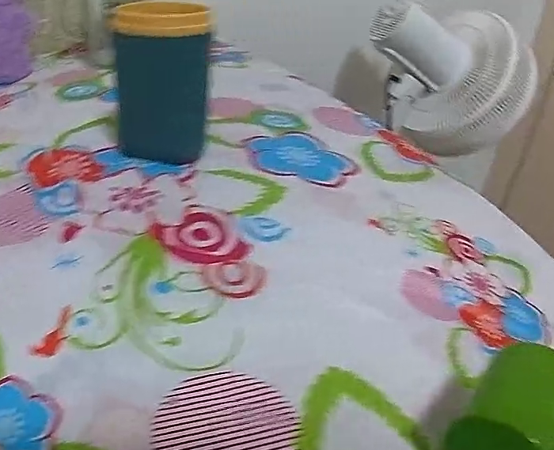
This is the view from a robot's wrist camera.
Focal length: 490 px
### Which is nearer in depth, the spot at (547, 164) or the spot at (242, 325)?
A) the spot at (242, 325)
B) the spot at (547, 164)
A)

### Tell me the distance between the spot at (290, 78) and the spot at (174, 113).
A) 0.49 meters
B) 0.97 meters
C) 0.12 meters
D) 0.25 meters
D)

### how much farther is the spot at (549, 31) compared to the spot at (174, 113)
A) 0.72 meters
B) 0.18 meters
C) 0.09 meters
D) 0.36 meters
A)

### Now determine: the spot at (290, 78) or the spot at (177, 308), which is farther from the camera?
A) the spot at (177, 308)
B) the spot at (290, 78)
B)

